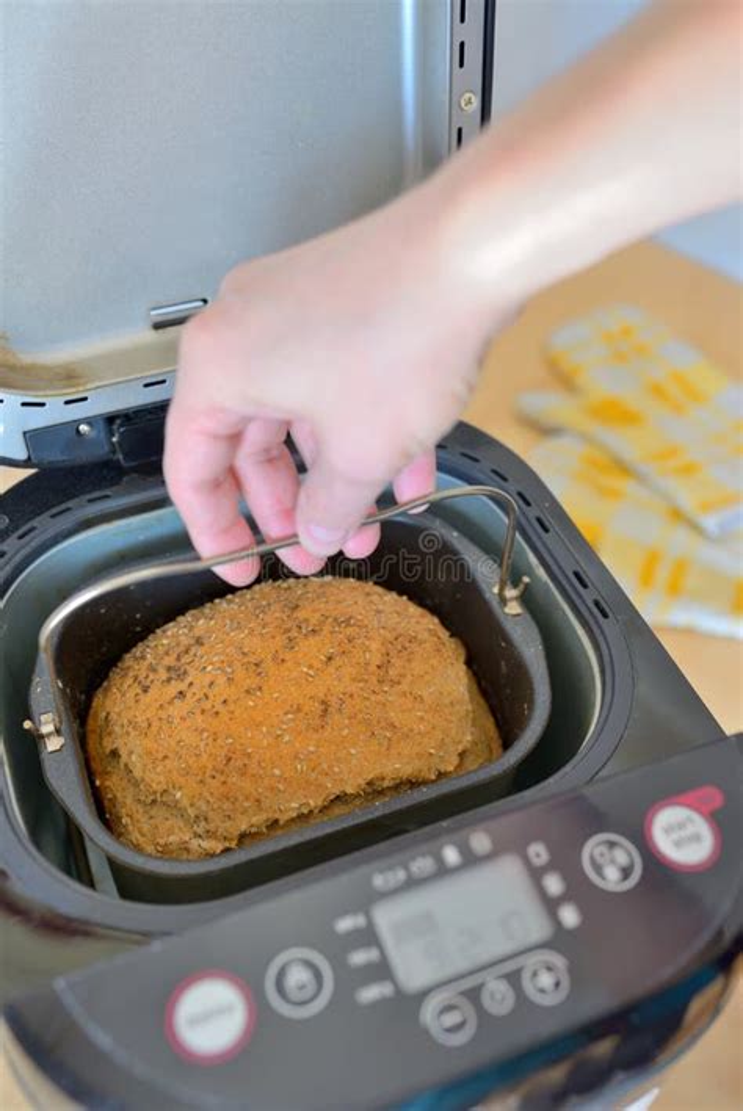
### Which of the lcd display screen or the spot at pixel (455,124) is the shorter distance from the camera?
Should be the lcd display screen.

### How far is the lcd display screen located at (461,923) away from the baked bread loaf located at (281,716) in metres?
Estimated: 0.130 meters.

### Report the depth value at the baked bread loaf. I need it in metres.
Estimated at 0.574 meters.

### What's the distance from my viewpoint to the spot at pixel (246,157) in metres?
It's roughly 0.598 meters from the lens.

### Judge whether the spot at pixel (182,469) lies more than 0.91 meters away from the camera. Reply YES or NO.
NO

